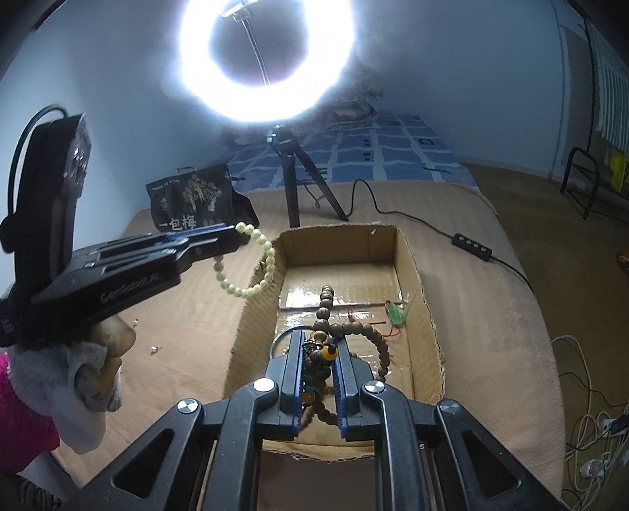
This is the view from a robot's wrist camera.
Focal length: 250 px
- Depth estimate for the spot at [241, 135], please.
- The camera is 1.082 m from the spot at [241, 135].
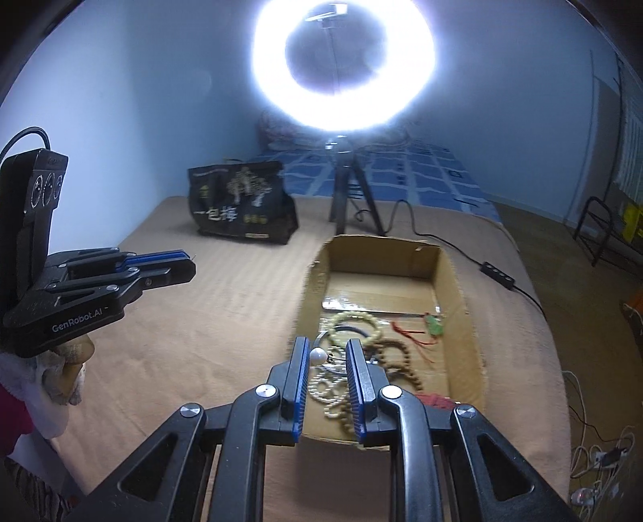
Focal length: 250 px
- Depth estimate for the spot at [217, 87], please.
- The camera is 0.697 m from the spot at [217, 87].
